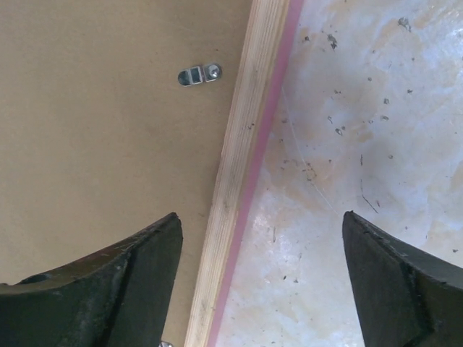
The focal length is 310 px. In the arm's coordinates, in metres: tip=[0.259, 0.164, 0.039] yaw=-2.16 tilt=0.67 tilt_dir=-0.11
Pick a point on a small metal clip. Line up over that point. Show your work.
Small metal clip: at (197, 75)
Going straight down, the gripper lands at: (277, 202)
Offset right in the image ≈ -0.042 m
Offset up in the image ≈ 0.066 m
Image right, in the arm's axes = (cos(yaw), sin(yaw)) = (cos(-2.16), sin(-2.16)) = (-0.556, -0.831)
Image up, in the arm's axes = (-sin(yaw), cos(yaw)) = (0.831, -0.556)
Move = offset right · image right + offset up · image up = -0.042 · (-0.556, -0.831) + 0.066 · (0.831, -0.556) = (0.078, -0.002) m
Goal = tip + move = (0.259, 0.164) + (0.078, -0.002) = (0.337, 0.162) m
Length of the move = √(0.078² + (-0.002)²) = 0.078 m
Lined up to begin with (within 0.02 m)? 0.078 ≥ 0.02, so no
